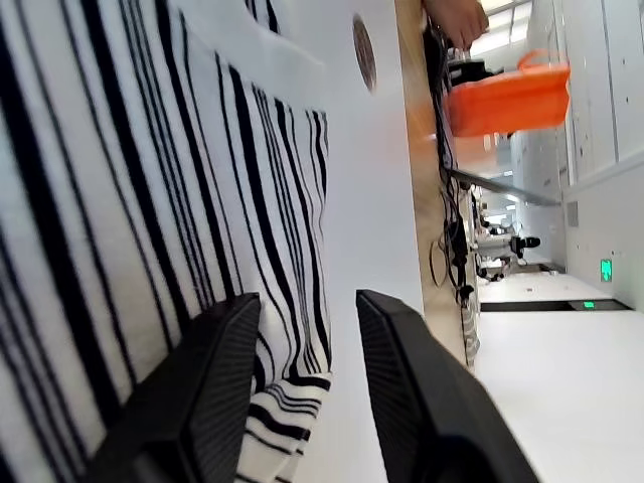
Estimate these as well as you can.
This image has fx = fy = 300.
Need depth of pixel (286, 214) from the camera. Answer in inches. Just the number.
5.0
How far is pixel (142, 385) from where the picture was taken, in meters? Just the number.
0.067
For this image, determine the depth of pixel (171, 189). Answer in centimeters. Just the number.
8.4
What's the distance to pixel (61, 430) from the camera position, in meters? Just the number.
0.061
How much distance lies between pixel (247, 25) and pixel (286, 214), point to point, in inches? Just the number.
2.7
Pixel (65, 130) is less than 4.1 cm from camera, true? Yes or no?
no
